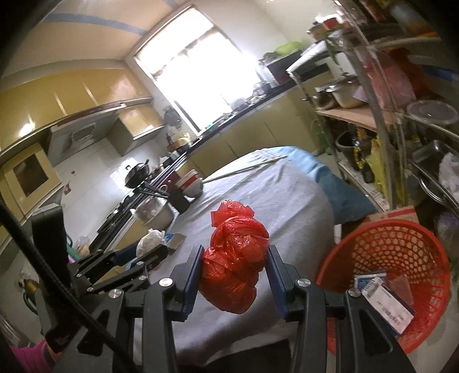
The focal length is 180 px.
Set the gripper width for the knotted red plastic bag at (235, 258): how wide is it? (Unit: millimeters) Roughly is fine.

41 mm

